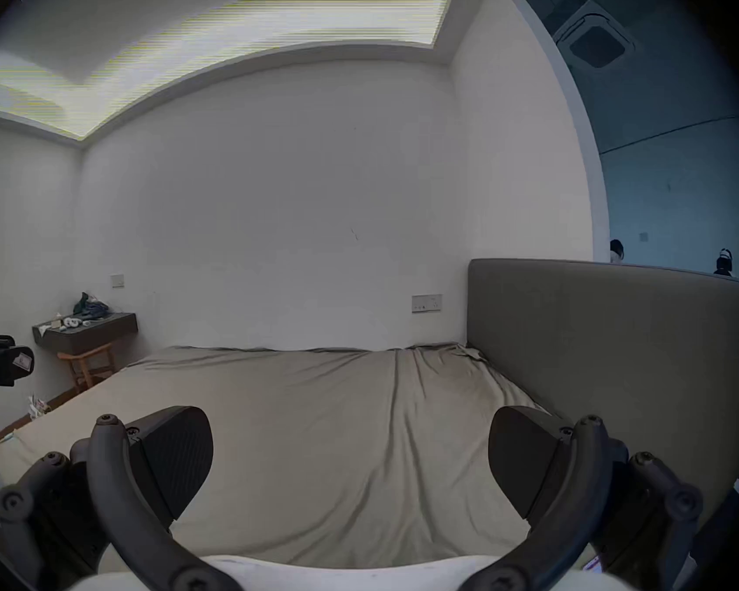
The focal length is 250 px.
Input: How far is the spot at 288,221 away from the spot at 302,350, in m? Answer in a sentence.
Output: It's about 0.74 meters.
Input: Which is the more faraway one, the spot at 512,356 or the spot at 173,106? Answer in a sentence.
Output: The spot at 173,106 is the farther one.
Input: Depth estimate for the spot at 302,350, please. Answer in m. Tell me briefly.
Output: 1.38 meters.
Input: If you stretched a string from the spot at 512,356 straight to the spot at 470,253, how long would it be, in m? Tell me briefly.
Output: 0.67 meters or so.
